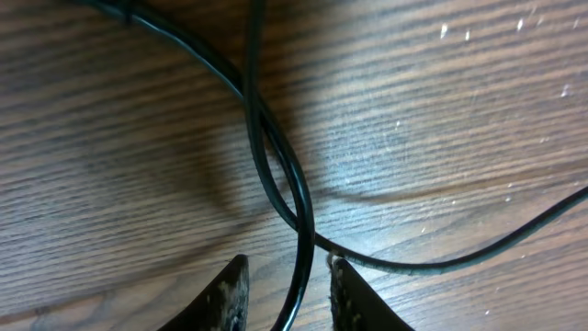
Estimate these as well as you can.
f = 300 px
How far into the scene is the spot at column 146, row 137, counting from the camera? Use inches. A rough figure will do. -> About 4 inches
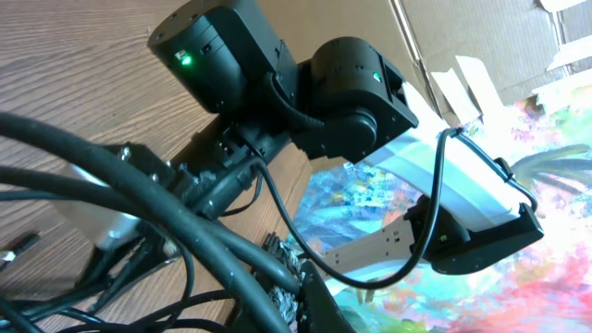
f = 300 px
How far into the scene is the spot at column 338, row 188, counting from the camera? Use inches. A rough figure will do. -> About 44 inches
